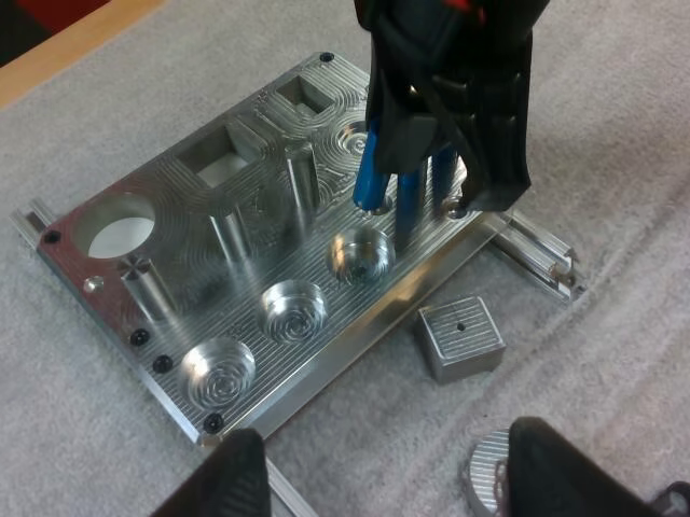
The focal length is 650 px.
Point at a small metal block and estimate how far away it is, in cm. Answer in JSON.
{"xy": [464, 345], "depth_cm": 37.7}
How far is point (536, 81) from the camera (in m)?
0.531
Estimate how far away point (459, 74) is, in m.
0.247
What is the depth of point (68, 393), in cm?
40.5
